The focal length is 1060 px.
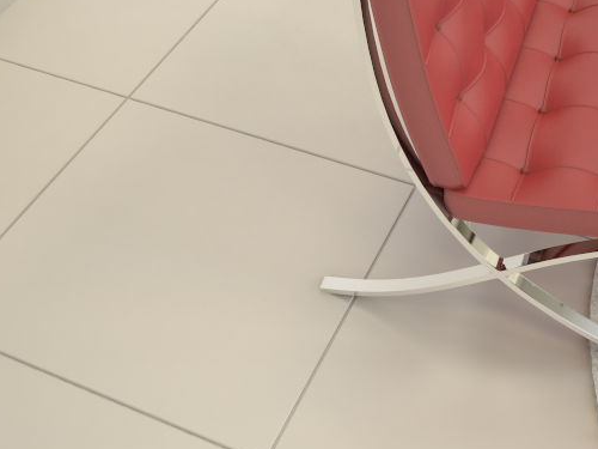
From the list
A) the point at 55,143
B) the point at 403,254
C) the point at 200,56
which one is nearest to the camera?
the point at 403,254

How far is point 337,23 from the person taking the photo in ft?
8.47

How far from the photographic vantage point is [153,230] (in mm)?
2115

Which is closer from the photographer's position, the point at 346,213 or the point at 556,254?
the point at 556,254

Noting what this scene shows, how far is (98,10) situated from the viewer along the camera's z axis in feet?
8.67

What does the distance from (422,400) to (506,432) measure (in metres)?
0.15

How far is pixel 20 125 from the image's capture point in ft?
7.69

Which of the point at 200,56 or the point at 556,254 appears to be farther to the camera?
the point at 200,56

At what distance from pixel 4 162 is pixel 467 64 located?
1080 millimetres

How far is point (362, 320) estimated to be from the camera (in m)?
1.95

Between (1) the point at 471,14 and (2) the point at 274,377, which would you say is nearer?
(1) the point at 471,14

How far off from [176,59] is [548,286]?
1039 mm

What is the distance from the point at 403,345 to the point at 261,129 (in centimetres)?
64

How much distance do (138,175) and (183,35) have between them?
1.63 ft

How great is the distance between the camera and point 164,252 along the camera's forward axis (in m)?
2.07

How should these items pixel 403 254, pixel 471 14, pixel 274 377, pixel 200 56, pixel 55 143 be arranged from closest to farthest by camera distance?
1. pixel 471 14
2. pixel 274 377
3. pixel 403 254
4. pixel 55 143
5. pixel 200 56

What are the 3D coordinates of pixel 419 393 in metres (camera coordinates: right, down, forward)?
(0.20, 0.28, 1.84)

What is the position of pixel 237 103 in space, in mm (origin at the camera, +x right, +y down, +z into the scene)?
(-139, -273, 2376)

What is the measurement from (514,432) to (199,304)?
606mm

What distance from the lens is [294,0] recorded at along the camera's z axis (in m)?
2.65

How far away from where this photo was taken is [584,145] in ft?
5.72

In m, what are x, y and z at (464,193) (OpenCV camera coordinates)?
(0.27, -0.05, 1.71)

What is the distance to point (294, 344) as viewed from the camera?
1.92 metres
